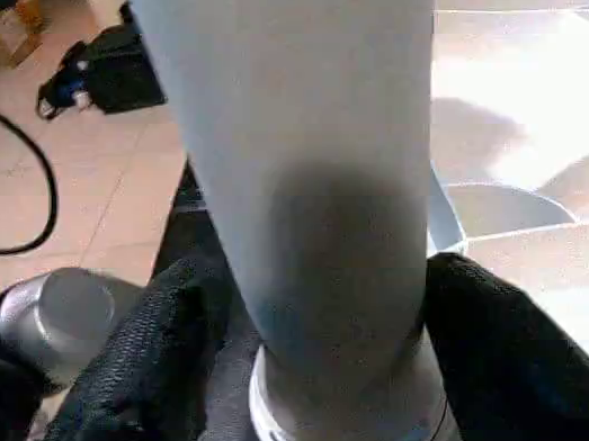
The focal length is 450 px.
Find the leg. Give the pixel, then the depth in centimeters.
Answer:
[309, 186], 6.7 centimeters

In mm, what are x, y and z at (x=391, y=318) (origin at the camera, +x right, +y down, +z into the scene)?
(19, 19, 85)

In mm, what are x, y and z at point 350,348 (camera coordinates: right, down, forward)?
(11, 25, 85)

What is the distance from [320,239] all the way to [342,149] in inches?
0.62

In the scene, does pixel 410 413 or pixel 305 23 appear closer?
pixel 305 23

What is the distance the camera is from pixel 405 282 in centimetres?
8.3

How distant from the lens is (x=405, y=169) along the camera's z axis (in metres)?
0.07

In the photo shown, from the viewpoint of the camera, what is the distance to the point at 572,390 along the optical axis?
0.197ft

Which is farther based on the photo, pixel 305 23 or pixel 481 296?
pixel 481 296

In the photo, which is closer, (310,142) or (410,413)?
(310,142)

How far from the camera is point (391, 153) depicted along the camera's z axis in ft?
0.22

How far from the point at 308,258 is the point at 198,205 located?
0.593ft

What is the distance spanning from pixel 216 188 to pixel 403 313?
0.04 m

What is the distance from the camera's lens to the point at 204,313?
7.9 centimetres

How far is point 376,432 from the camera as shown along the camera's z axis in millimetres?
100

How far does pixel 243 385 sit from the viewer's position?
0.16 m

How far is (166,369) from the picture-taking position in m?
0.07
